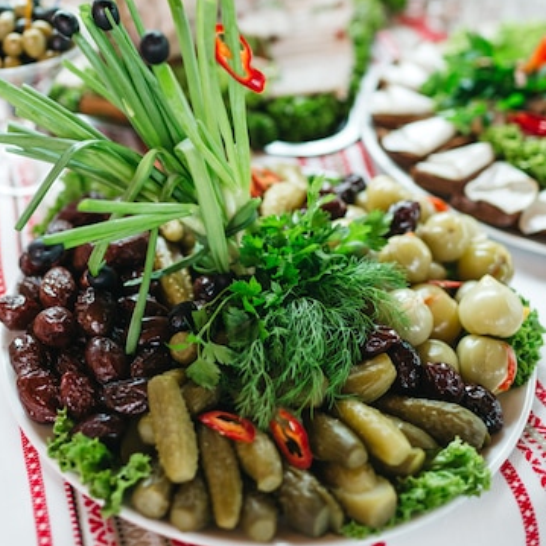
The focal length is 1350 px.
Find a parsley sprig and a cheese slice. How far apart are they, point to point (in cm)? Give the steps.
Parsley sprig: at (295, 311), depth ~ 78.3 cm
Cheese slice: at (458, 161), depth ~ 102.8 cm
Gap in the image plane ~ 15.8 cm
Depth gap = 102.8 - 78.3 = 24.5 cm
Straight-line distance = sqrt(gap in the image plane**2 + depth gap**2) = sqrt(15.8**2 + 24.5**2) = 29.2 cm
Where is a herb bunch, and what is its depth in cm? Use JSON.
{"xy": [166, 134], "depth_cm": 84.0}
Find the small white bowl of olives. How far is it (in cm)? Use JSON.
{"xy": [2, 40], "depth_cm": 98.3}
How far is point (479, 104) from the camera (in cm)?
108.7
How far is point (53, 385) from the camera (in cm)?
78.6
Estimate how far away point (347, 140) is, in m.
1.103
